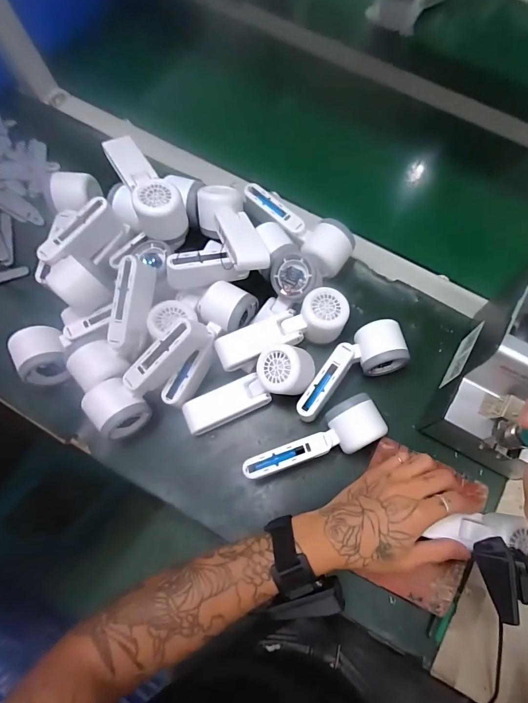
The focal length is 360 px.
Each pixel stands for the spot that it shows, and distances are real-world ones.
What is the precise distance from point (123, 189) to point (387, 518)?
49.7cm

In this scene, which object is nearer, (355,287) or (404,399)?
(404,399)

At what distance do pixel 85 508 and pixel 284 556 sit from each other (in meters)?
0.69

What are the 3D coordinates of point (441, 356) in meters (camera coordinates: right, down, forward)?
(0.235, 0.011, 0.454)

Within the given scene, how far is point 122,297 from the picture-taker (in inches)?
16.85

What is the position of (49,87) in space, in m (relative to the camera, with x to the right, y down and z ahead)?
(-0.315, -0.389, 0.651)

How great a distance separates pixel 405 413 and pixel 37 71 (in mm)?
726

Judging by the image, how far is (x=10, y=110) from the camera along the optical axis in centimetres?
62.9

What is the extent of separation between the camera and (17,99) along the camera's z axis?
63.1cm

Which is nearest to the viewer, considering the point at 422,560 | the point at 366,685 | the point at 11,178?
the point at 422,560

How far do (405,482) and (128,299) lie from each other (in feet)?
1.14

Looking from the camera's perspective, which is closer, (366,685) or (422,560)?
(422,560)

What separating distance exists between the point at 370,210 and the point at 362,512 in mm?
626

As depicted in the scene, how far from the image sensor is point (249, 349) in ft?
1.45

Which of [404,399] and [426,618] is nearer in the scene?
[426,618]

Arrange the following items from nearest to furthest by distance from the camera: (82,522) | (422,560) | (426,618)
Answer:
(422,560), (426,618), (82,522)

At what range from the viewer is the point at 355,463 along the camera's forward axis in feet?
1.35

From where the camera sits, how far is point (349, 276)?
0.50 metres

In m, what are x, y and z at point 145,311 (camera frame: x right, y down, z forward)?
(-0.131, -0.039, 0.446)

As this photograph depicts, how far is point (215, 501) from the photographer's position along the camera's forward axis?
420 mm

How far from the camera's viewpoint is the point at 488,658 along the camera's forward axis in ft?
1.04

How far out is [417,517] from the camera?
11.43 inches

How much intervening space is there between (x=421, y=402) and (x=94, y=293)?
16.21 inches
